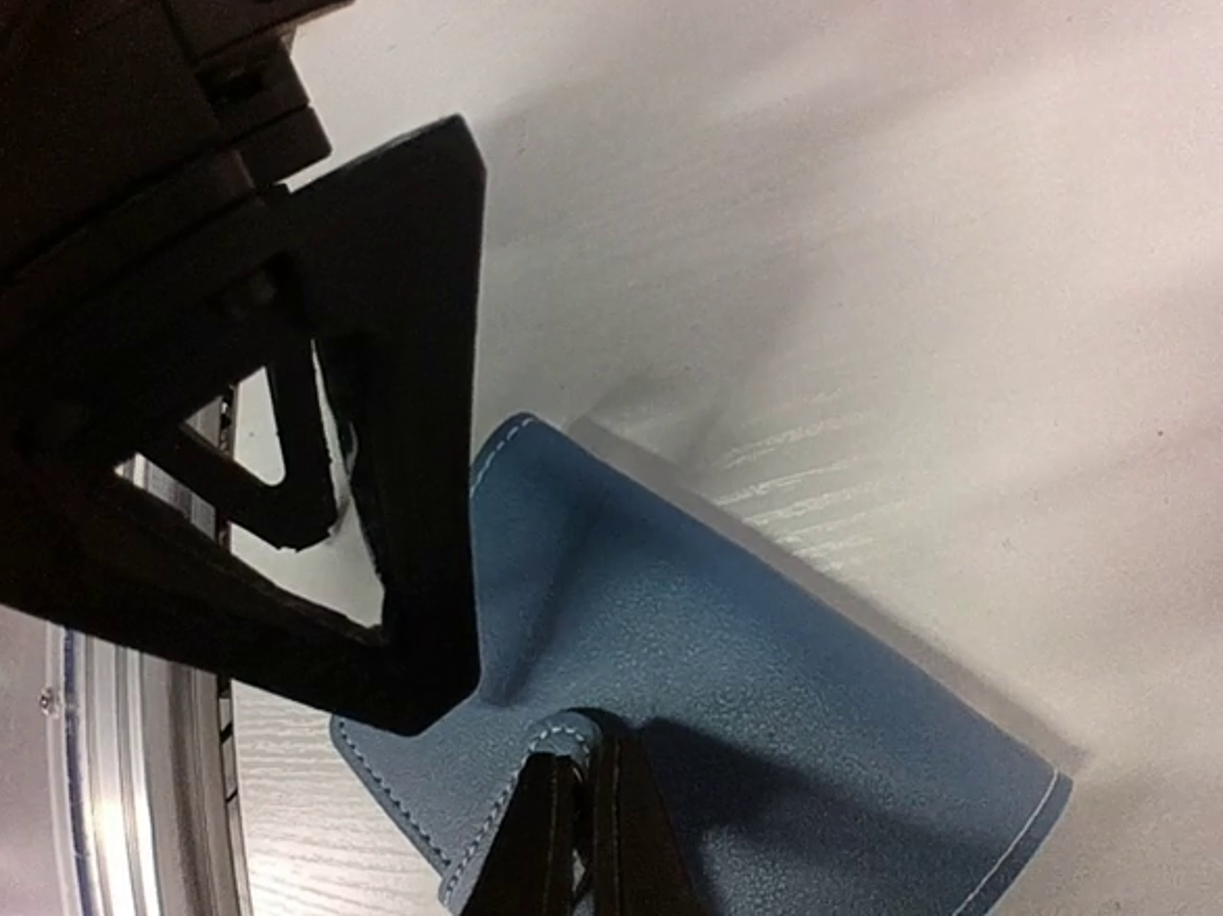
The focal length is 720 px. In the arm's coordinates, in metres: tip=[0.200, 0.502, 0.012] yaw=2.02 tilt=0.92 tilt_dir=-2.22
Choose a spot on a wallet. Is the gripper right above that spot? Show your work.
Wallet: pixel (829, 781)
Where the gripper would land: (627, 763)
Gap right in the picture ≈ 0.035 m
Gap up in the picture ≈ 0.000 m
Picture right, in the arm's axes = (cos(yaw), sin(yaw)) = (cos(2.02), sin(2.02)) = (-0.434, 0.901)
Picture up, in the arm's axes = (-sin(yaw), cos(yaw)) = (-0.901, -0.434)
Move = gap right × picture right + gap up × picture up = 0.035 × (-0.434, 0.901) + 0.000 × (-0.901, -0.434) = (-0.015, 0.032) m
Goal = tip + move = (0.200, 0.502) + (-0.015, 0.032) = (0.185, 0.534) m
Distance to move = √((-0.015)² + 0.032²) = 0.035 m
Lined up (within 0.02 m)? 0.035 ≥ 0.02, so no
